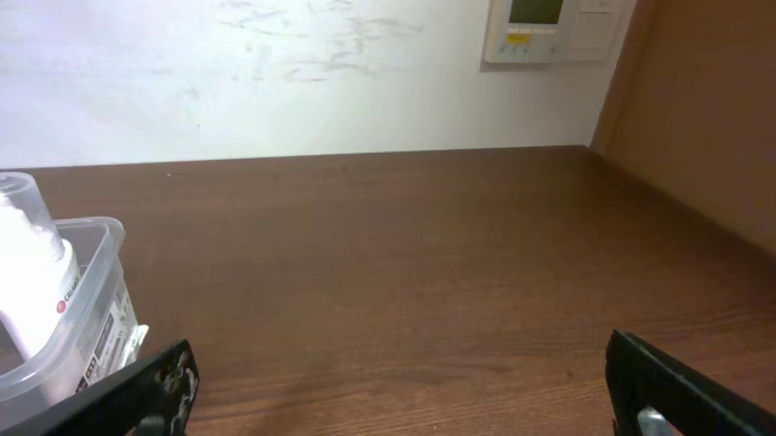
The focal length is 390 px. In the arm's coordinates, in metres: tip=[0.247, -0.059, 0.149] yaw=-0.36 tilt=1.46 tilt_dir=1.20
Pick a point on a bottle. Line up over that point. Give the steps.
Bottle: at (39, 264)
Going straight down, the gripper lands: below the picture
Offset right in the picture ≈ -0.177 m
Offset up in the picture ≈ 0.097 m
Picture right, in the arm's axes = (cos(yaw), sin(yaw)) = (cos(-0.36), sin(-0.36)) = (0.936, -0.352)
Picture up, in the arm's axes = (-sin(yaw), cos(yaw)) = (0.352, 0.936)
Move = offset right * picture right + offset up * picture up = -0.177 * (0.936, -0.352) + 0.097 * (0.352, 0.936) = (-0.132, 0.153) m
New position = tip + move = (0.247, -0.059) + (-0.132, 0.153) = (0.115, 0.094) m
Distance to move = sqrt((-0.132)^2 + 0.153^2) = 0.202 m
Lined up already (within 0.02 m)? 0.202 >= 0.02, so no
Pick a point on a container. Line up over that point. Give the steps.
Container: at (90, 349)
Going straight down, the gripper lands: below the picture
Offset right in the picture ≈ -0.152 m
Offset up in the picture ≈ 0.078 m
Picture right, in the arm's axes = (cos(yaw), sin(yaw)) = (cos(-0.36), sin(-0.36)) = (0.936, -0.352)
Picture up, in the arm's axes = (-sin(yaw), cos(yaw)) = (0.352, 0.936)
Move = offset right * picture right + offset up * picture up = -0.152 * (0.936, -0.352) + 0.078 * (0.352, 0.936) = (-0.115, 0.127) m
New position = tip + move = (0.247, -0.059) + (-0.115, 0.127) = (0.132, 0.068) m
Distance to move = sqrt((-0.115)^2 + 0.127^2) = 0.171 m
Lined up already (within 0.02 m)? 0.171 >= 0.02, so no
